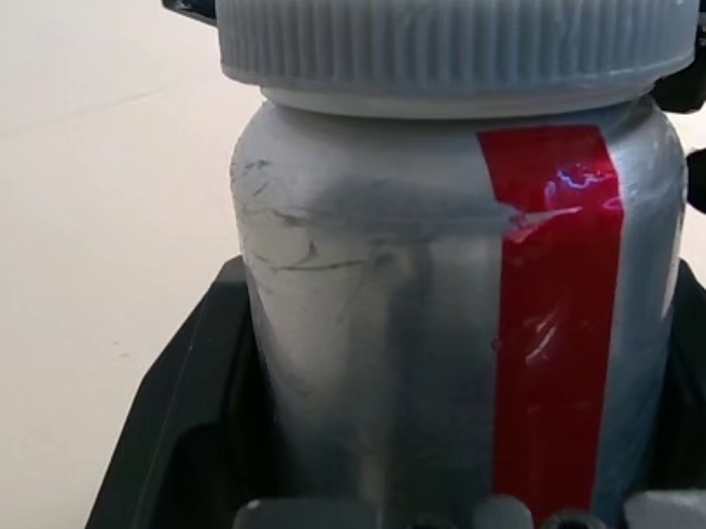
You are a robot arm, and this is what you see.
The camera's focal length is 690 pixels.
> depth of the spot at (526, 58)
Estimated at 0.062m.
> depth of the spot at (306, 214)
Estimated at 0.072m.
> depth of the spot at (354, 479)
Estimated at 0.084m.
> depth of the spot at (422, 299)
Estimated at 0.070m.
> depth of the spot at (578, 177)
Estimated at 0.067m.
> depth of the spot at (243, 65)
Estimated at 0.074m.
